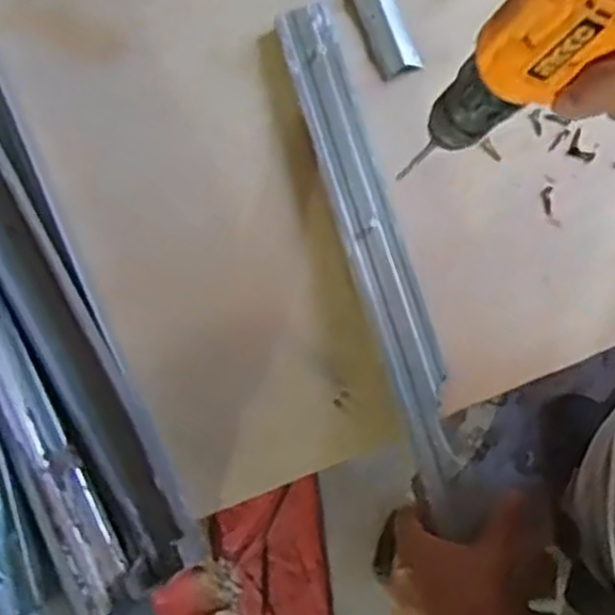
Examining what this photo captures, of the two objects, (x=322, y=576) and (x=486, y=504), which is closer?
(x=486, y=504)

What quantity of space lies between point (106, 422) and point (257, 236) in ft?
0.701

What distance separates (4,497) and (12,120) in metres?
0.327

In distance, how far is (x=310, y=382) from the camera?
70.3 cm

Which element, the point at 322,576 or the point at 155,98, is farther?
the point at 322,576

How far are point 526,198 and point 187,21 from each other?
1.192ft

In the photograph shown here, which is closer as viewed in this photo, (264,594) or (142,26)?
(142,26)

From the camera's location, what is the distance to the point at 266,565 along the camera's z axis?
143.0cm

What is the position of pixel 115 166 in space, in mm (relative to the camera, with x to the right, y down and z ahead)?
(-172, -126, 737)

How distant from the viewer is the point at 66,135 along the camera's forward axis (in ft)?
2.424

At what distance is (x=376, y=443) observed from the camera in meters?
0.699

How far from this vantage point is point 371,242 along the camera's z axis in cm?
69.6

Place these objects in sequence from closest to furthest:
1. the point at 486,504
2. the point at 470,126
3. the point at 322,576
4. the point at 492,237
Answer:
the point at 470,126 → the point at 486,504 → the point at 492,237 → the point at 322,576

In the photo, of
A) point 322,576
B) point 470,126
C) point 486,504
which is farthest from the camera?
point 322,576

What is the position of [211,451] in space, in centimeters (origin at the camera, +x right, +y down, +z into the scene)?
(-8.0, 12.0, 68.7)

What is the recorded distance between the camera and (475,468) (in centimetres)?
144.7

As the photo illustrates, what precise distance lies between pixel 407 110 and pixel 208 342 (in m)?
0.274

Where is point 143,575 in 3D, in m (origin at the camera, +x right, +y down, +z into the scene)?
(-0.128, 0.208, 0.640)

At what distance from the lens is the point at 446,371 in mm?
671

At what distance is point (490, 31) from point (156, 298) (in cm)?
37.3

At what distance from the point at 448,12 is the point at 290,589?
1003 mm

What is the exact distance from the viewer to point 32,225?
27.82 inches

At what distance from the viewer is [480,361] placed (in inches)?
27.71
